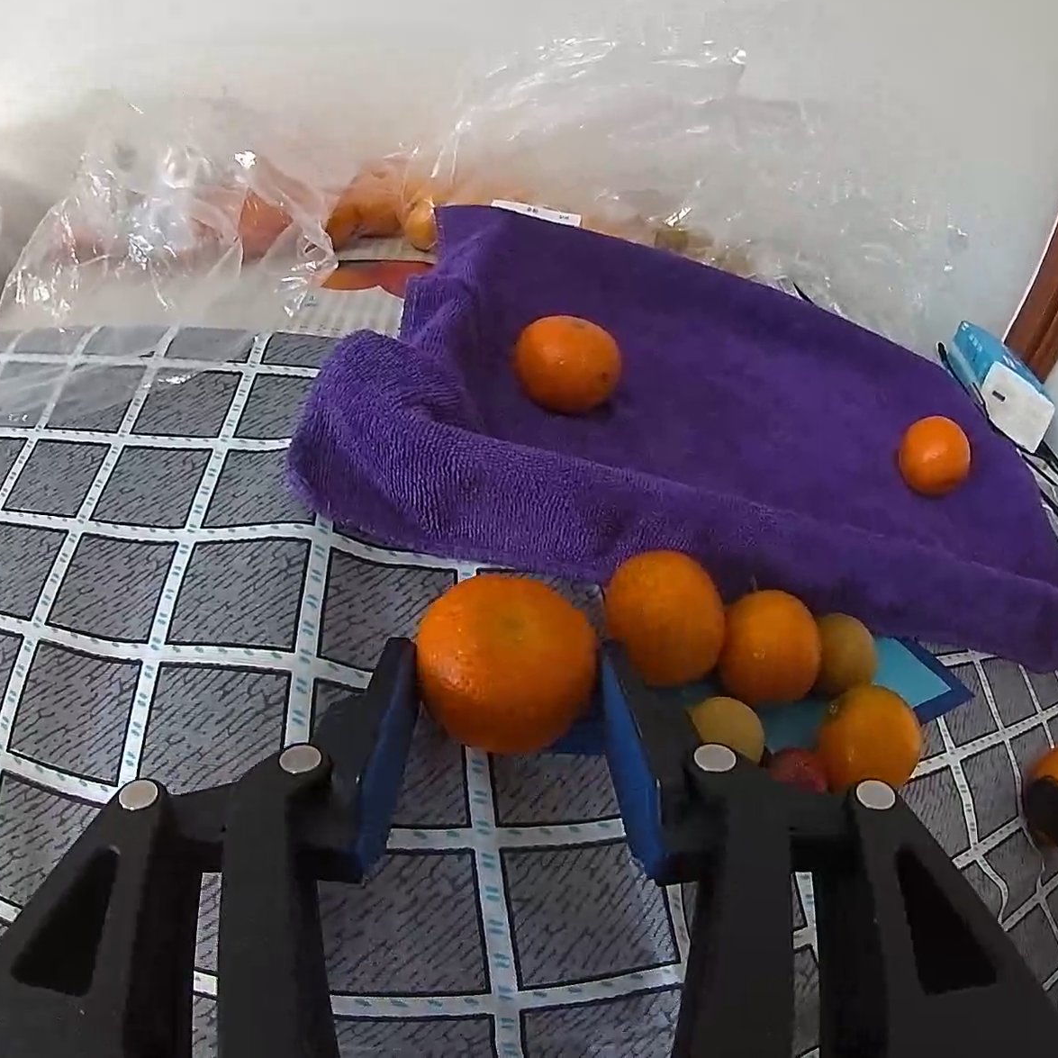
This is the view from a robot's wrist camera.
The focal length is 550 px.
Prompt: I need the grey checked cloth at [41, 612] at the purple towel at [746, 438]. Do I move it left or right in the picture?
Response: right

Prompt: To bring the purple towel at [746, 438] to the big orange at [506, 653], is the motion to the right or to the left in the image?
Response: left

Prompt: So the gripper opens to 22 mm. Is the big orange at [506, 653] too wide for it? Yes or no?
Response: Yes.

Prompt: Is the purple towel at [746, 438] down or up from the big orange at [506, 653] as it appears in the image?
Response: up

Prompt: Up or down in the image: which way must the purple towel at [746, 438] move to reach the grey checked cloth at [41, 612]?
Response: down

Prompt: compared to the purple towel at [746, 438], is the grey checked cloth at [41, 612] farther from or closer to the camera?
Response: closer

